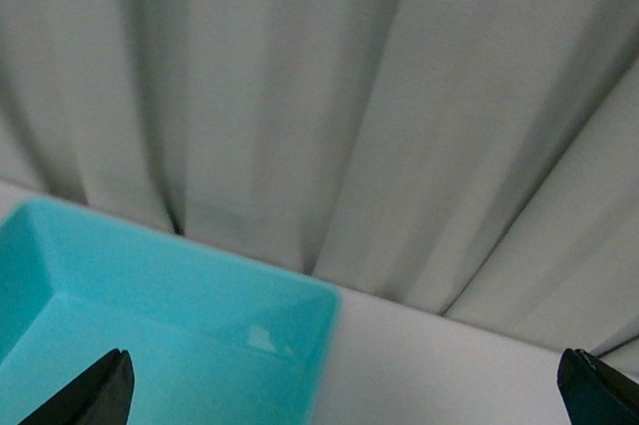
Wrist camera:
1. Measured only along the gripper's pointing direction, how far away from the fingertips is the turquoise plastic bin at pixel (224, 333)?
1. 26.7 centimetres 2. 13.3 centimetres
1
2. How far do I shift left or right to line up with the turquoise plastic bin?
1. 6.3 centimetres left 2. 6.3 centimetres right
1
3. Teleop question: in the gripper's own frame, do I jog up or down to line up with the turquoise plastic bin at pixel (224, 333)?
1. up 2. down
2
